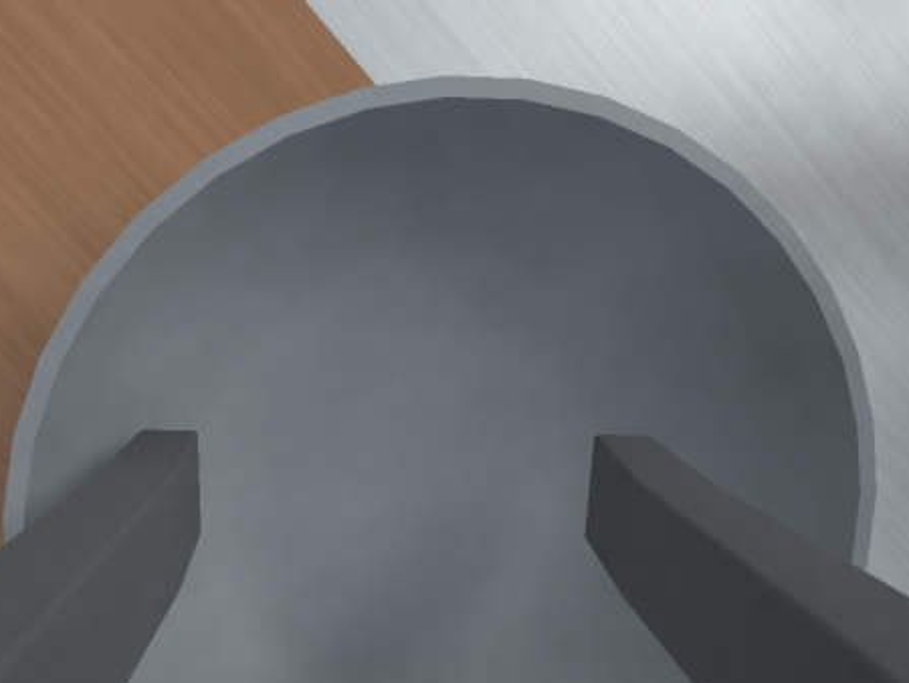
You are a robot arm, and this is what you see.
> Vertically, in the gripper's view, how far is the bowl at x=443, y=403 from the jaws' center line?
0.8cm up
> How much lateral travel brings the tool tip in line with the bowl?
1.1cm right
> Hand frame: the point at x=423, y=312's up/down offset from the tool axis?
2.6cm up
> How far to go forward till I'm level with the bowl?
2.2cm
